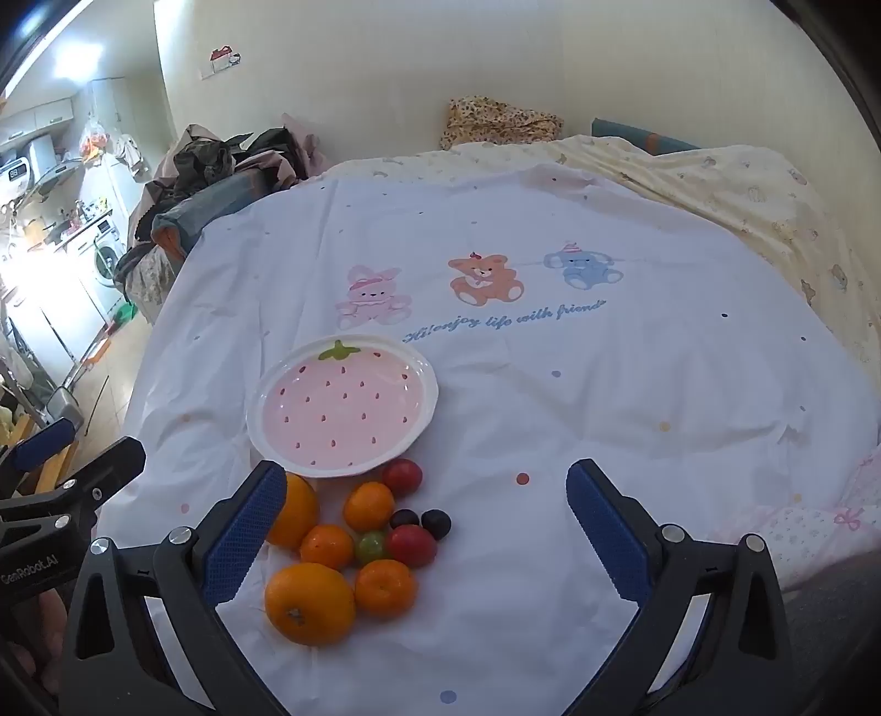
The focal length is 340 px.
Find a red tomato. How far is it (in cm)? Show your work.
Pixel: (402, 478)
Opposite edges: (388, 462), (416, 491)
Size in the image = sqrt((416 - 388)^2 + (491 - 462)^2) = 40 px
Real size ≈ 3.3 cm
Distance = focal length * real size / size in the image = 340 * 3.3 / 40 = 28.1 cm
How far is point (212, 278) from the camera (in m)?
0.510
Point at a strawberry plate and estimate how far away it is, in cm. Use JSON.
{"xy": [342, 408], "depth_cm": 35.3}
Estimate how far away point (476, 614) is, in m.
0.181
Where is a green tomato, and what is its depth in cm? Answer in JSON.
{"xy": [370, 546], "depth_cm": 22.2}
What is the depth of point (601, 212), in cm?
63.6
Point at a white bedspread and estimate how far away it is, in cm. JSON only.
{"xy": [551, 397], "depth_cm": 32.2}
